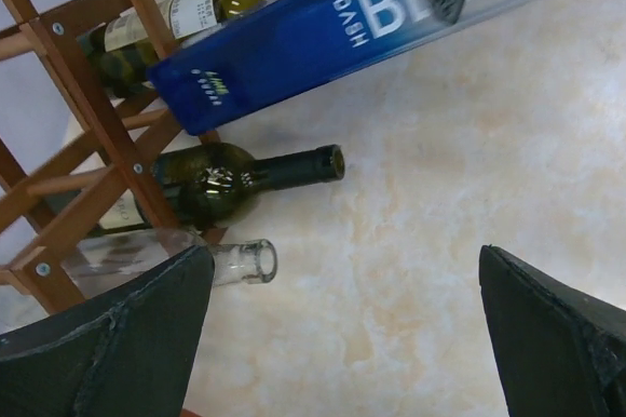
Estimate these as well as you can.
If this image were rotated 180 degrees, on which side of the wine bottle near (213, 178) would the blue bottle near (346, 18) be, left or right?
left
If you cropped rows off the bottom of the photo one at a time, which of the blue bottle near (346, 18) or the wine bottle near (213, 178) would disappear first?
the wine bottle
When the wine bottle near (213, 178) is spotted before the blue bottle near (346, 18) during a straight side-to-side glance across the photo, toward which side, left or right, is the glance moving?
right
